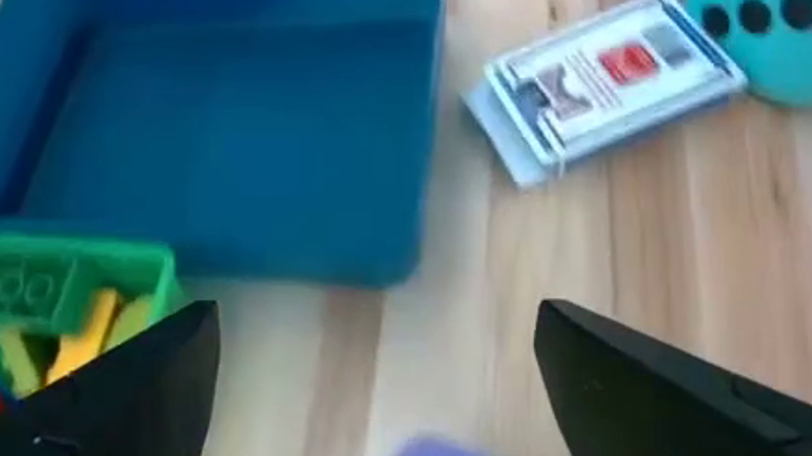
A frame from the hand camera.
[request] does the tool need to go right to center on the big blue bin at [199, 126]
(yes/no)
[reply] no
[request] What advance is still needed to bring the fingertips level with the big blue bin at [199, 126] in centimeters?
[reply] 25.4 cm
